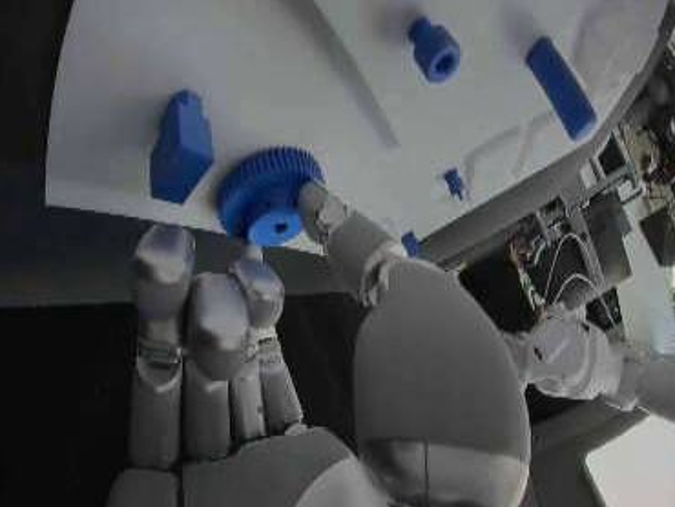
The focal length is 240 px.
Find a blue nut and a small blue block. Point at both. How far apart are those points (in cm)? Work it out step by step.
Blue nut: pixel (436, 50), depth: about 5.0 cm
Small blue block: pixel (181, 146), depth: about 5.7 cm
Gap in the image plane: about 7.4 cm
Depth gap = 5.7 - 5.0 = 0.7 cm
Total distance = sqrt(gap in the image plane^2 + depth gap^2) = sqrt(7.4^2 + 0.7^2) = 7.4 cm
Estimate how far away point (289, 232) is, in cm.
13.4
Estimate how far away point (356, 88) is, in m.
0.09
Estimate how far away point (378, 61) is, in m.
0.07
